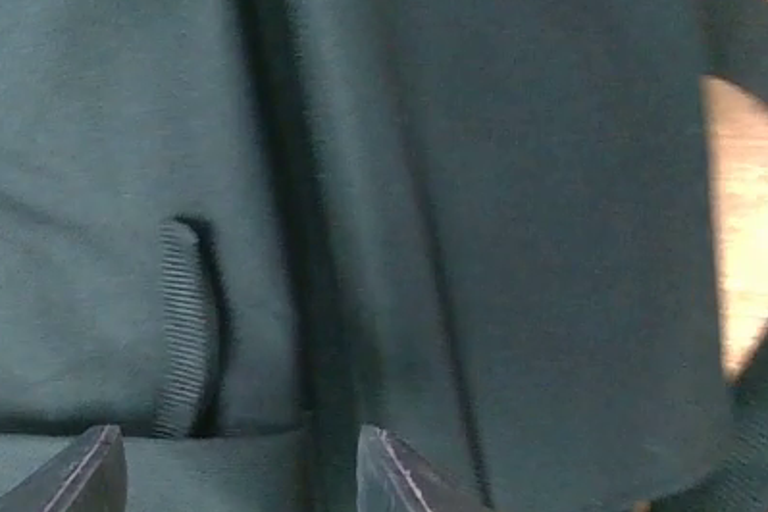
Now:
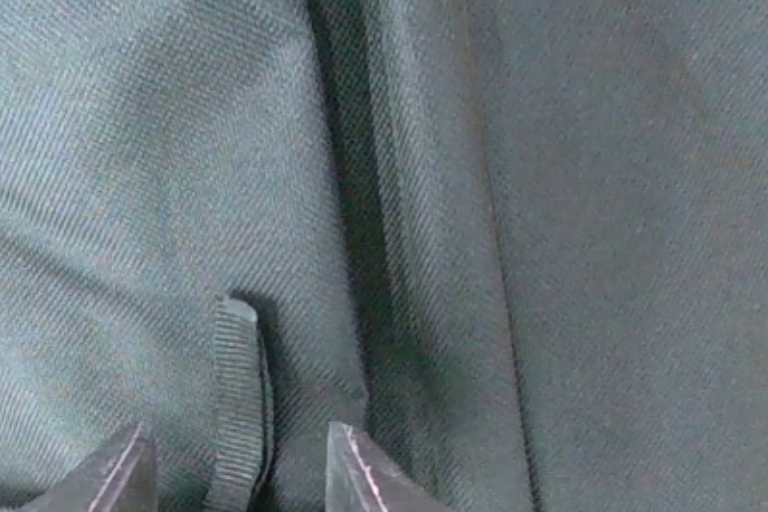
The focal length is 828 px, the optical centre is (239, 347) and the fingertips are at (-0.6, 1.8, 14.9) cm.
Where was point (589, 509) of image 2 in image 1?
[519, 416]
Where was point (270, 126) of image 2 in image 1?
[190, 48]
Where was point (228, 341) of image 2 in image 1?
[173, 264]
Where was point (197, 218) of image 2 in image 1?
[133, 144]
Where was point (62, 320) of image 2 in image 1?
[20, 252]
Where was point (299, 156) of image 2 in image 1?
[218, 76]
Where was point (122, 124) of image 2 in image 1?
[56, 56]
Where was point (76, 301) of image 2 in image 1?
[31, 233]
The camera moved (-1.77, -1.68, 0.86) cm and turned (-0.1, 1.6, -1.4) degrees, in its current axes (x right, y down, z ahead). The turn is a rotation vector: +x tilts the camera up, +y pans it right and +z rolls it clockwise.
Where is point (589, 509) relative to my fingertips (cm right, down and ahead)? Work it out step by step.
Match in image 1: (519, 416)
Lens distortion: small
Without the rotation = (519, 416) rotated by (0.1, -1.6, 1.4) degrees = (492, 420)
Parallax in x = 492 - 589 = -97 px
Pixels from centre = 492 - 239 = 253 px
Depth = (focal length * move right - pixels from centre * move ahead) / parallax = (828 * (-1.77) - 253 * 0.86) / (-97) = (-1465.56 - 217.58) / (-97) = -1683.14 / (-97) = 17.4 cm
Right of the camera = (x - centre x) * depth / focal length = (589 - 239) * 17.4 / 828 = 7.4 cm
Down from the camera = (y - centre y) * depth / focal length = (509 - 347) * 17.4 / 828 = 3.4 cm
Offset = (right, down, depth) - fingertips = (7.4, 3.4, 17.4) - (-0.6, 1.8, 14.9) = (8.0, 1.6, 2.5) cm
If I closed now, would that point be between the fingertips? no
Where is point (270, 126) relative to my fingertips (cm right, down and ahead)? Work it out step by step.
Match in image 1: (190, 48)
Lens distortion: small
Without the rotation = (190, 48) rotated by (0.1, -1.6, 1.4) degrees = (174, 44)
Parallax in x = 174 - 270 = -96 px
Pixels from centre = 174 - 239 = -65 px
Depth = (focal length * move right - pixels from centre * move ahead) / parallax = (828 * (-1.77) - (-65) * 0.86) / (-96) = (-1465.56 - (-55.9)) / (-96) = -1409.66 / (-96) = 14.7 cm
Right of the camera = (x - centre x) * depth / focal length = (270 - 239) * 14.7 / 828 = 0.6 cm
Down from the camera = (y - centre y) * depth / focal length = (126 - 347) * 14.7 / 828 = -3.9 cm
Offset = (right, down, depth) - fingertips = (0.6, -3.9, 14.7) - (-0.6, 1.8, 14.9) = (1.2, -5.7, -0.2) cm
If I closed now, would that point be between the fingertips? no
